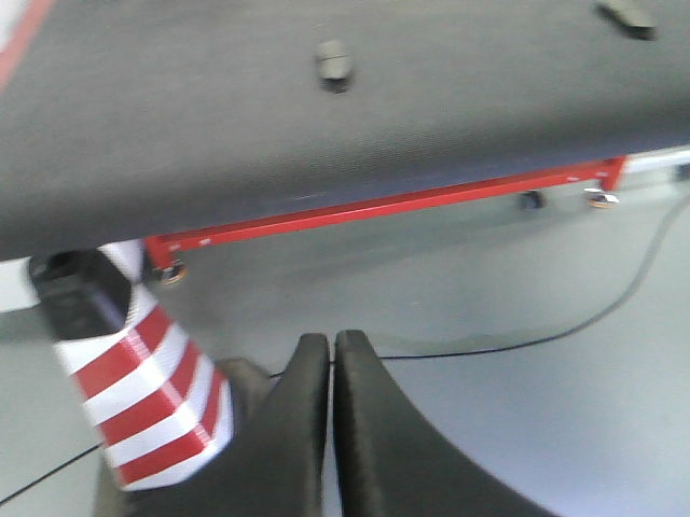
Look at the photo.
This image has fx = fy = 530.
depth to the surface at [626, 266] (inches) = 57.2
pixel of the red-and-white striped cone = [140, 378]
